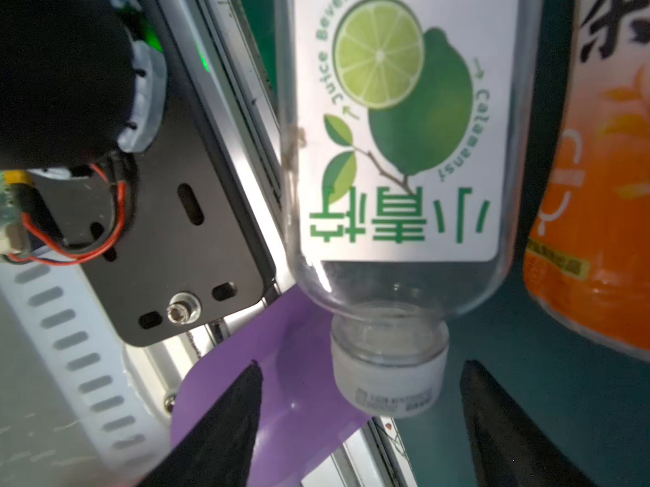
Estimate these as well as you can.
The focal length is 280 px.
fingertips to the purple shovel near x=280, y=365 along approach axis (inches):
0.7
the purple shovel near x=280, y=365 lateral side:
left
